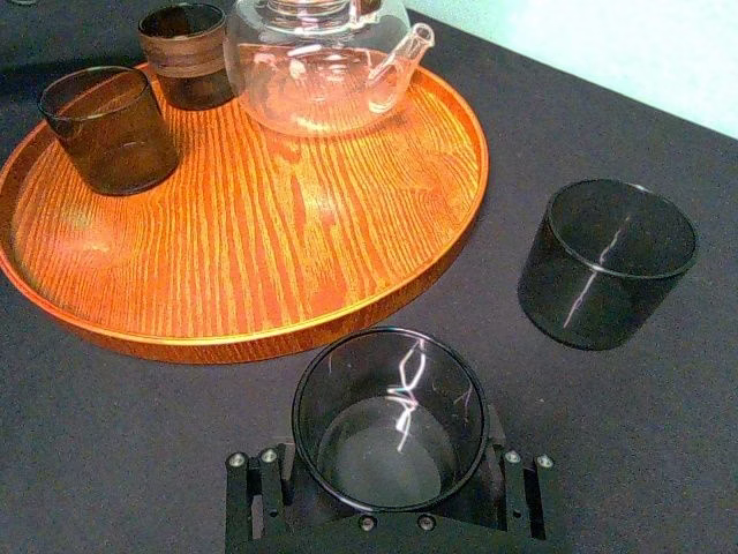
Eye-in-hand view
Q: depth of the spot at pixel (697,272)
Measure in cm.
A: 26.1 cm.
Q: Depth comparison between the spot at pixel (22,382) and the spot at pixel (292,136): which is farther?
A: The spot at pixel (292,136).
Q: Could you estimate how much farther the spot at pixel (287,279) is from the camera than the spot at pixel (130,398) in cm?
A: 4.1 cm.
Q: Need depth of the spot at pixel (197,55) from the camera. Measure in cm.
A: 34.0 cm.
